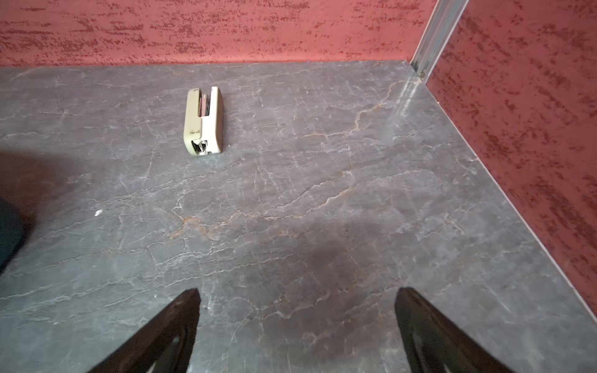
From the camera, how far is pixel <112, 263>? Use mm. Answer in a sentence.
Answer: In camera coordinates, pixel <112, 263> has a depth of 190 millimetres.
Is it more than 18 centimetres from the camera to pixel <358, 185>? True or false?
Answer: True
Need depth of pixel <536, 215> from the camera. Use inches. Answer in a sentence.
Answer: The estimated depth of pixel <536, 215> from the camera is 10.5 inches.
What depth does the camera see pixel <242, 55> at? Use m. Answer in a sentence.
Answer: The depth of pixel <242, 55> is 0.414 metres.
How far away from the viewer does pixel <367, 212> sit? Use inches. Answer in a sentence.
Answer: The estimated depth of pixel <367, 212> from the camera is 8.9 inches.
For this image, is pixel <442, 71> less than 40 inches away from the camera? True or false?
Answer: True
